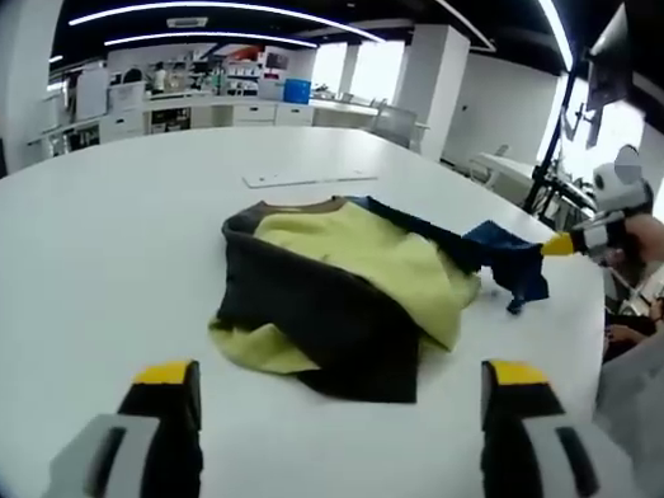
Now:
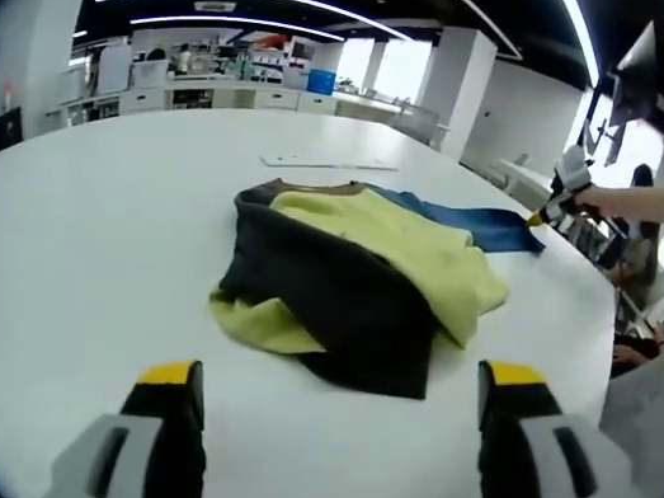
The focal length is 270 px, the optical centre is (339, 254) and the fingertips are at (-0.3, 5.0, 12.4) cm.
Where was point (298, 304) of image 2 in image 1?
[290, 327]
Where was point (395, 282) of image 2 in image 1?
[376, 299]
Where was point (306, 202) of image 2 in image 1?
[290, 224]
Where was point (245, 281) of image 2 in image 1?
[240, 309]
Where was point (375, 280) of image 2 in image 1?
[357, 299]
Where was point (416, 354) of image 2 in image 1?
[404, 361]
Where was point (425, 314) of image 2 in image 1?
[408, 325]
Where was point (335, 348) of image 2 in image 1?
[327, 364]
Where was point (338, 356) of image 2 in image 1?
[331, 371]
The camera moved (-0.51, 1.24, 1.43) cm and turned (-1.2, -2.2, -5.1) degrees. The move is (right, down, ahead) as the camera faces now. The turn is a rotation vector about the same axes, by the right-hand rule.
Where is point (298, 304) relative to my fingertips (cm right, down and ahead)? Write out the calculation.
In image 1: (290, 327)
Lens distortion: too large to triangulate
Depth by eye ≈ 16.7 cm
Right of the camera = (x − centre x) × depth / focal length = (298 − 339) × 16.7 / 270 = -2.5 cm
Down from the camera = (y − centre y) × depth / focal length = (304 − 254) × 16.7 / 270 = 3.1 cm
Offset = (right, down, depth) − fingertips = (-2.5, 3.1, 16.7) − (-0.3, 5.0, 12.4) = (-2.2, -1.9, 4.3) cm
Between the fingers? no
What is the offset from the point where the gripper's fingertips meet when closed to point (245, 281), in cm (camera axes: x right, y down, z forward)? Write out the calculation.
In image 1: (240, 309)
Lens distortion: too large to triangulate
Depth by eye ≈ 18.5 cm
Right of the camera ≈ -6.7 cm
Down from the camera ≈ 1.9 cm
Offset = (right, down, depth) − fingertips = (-6.7, 1.9, 18.5) − (-0.3, 5.0, 12.4) = (-6.4, -3.1, 6.1) cm
Between the fingers? no
